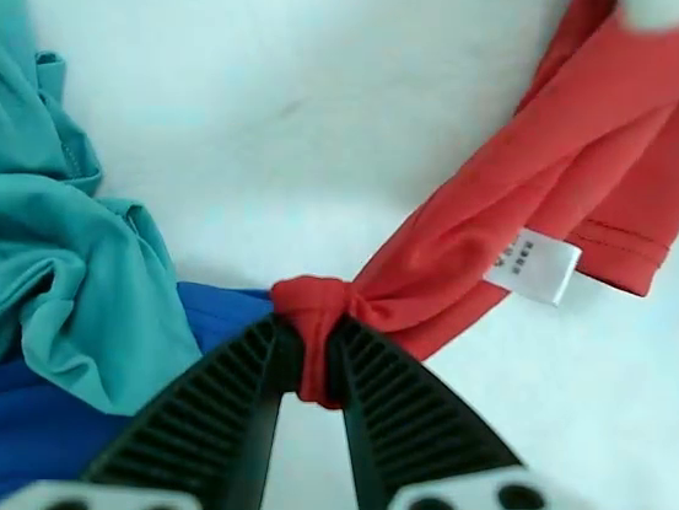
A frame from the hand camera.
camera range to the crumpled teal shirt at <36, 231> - 21.4 centimetres
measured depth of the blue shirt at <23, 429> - 24.2 centimetres
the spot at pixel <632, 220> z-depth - 19.8 centimetres
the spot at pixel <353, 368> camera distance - 11.0 centimetres
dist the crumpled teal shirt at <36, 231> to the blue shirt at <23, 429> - 9.1 centimetres
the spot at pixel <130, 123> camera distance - 24.5 centimetres
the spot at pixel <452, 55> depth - 21.7 centimetres
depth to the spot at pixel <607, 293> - 22.9 centimetres
